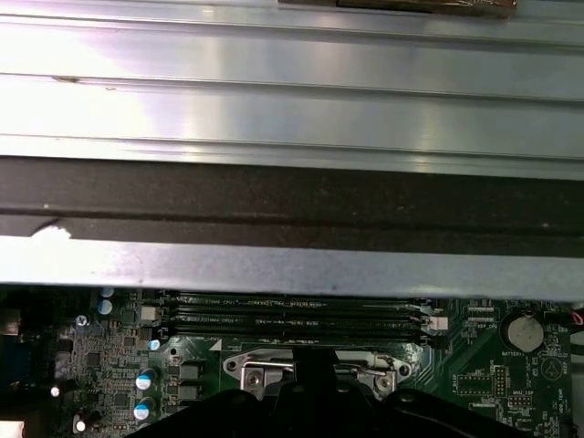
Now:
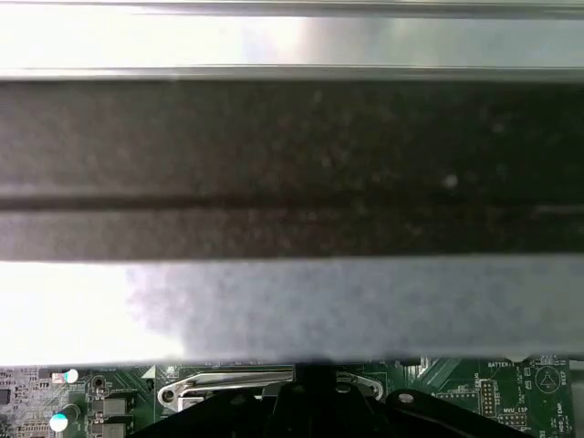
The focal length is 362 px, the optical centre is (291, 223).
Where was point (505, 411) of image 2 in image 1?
[514, 393]
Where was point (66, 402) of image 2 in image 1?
[145, 367]
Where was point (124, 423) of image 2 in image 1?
[196, 386]
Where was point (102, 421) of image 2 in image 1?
[176, 383]
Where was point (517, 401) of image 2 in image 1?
[525, 385]
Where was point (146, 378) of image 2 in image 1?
[213, 350]
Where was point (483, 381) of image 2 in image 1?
[496, 367]
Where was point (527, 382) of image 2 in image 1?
[534, 370]
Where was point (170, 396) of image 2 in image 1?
[233, 366]
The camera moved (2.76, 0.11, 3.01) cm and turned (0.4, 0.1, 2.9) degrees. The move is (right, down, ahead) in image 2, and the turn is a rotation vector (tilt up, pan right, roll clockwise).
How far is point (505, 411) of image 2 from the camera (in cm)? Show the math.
Same point in image 1: (514, 393)
Lens distortion: small
With the camera's turn undone = (514, 393) rotated by (-0.4, -0.1, -2.9) degrees = (522, 384)
Disparity in y = 384 - 411 = -27 px
Pixels from centre = 384 - 223 = 161 px
Depth = (focal length × move down - pixels from centre × move ahead) / disparity = (362 × 0.11 - 161 × 3.01) / (-27) = (39.82 - 484.61) / (-27) = -444.79 / (-27) = 16.5 cm
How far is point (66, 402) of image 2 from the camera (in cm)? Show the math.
Same point in image 1: (145, 367)
Lens distortion: small
With the camera's turn undone = (145, 367) rotated by (-0.4, -0.1, -2.9) degrees = (151, 377)
Disparity in x = 151 - 66 = 85 px
Pixels from centre = 151 - 291 = -140 px
Depth = (focal length × move right - pixels from centre × move ahead) / disparity = (362 × 2.76 - (-140) × 3.01) / 85 = (999.12 - (-421.4)) / 85 = 1420.52 / 85 = 16.7 cm
